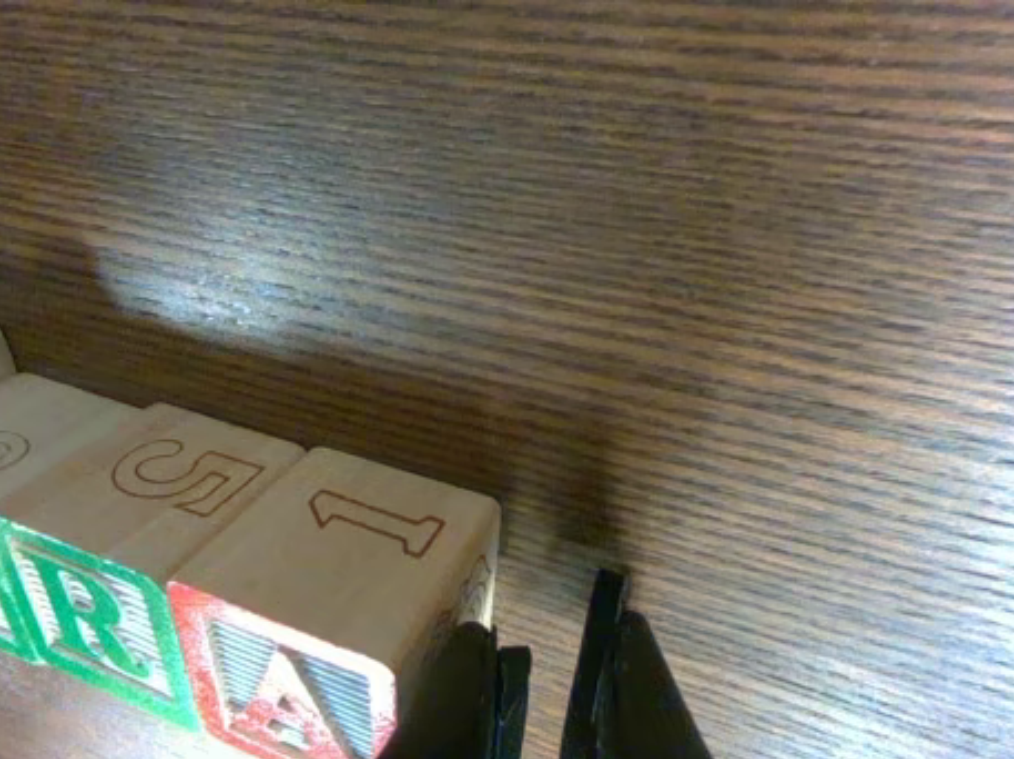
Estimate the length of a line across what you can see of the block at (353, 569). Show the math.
Real size ≈ 4.4 cm
Edge pixels: (215, 736), (430, 479)
Size in the image = √((430 − 215)² + (736 − 479)²) = 335 px
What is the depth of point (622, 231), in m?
0.076
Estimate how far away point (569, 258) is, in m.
0.079
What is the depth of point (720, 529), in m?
0.088
